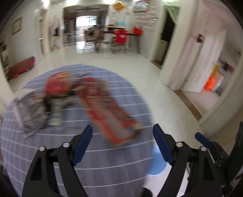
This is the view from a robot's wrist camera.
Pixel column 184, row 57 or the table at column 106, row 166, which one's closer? table at column 106, row 166
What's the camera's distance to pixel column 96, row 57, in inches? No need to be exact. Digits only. 90
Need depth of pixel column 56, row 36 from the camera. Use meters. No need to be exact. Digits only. 2.43
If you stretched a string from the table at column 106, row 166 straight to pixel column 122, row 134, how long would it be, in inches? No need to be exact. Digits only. 3
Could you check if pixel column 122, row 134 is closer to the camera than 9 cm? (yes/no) no
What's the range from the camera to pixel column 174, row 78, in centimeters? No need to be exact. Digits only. 153
